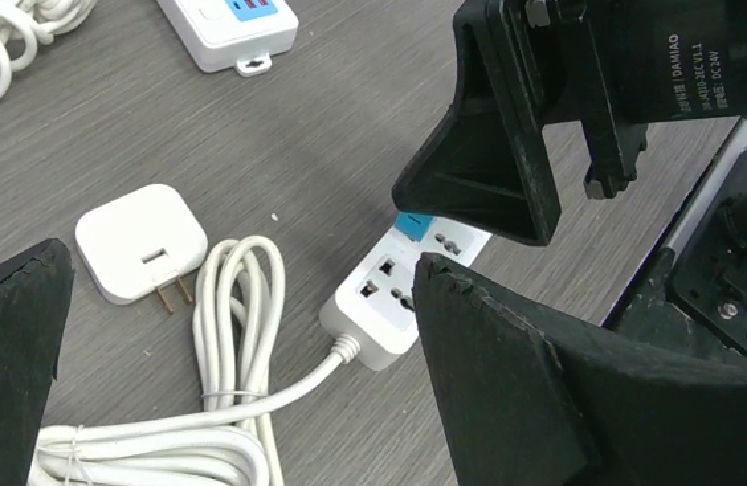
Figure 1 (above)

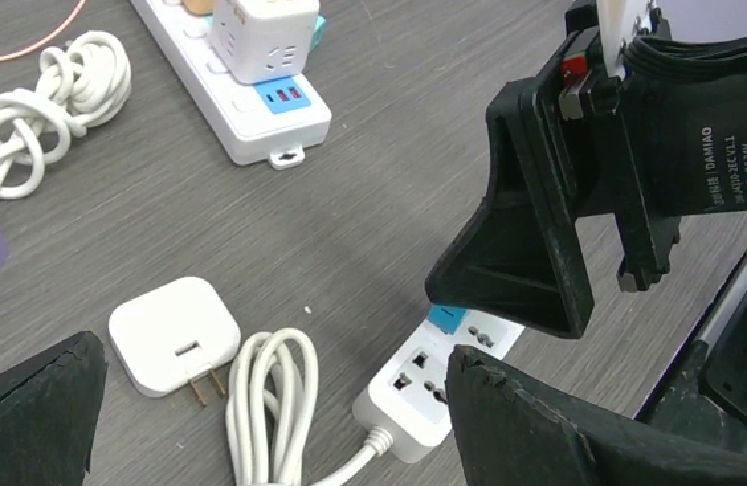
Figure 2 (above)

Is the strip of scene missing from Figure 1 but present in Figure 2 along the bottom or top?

top

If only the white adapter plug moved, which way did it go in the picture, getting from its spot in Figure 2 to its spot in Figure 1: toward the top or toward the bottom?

toward the top

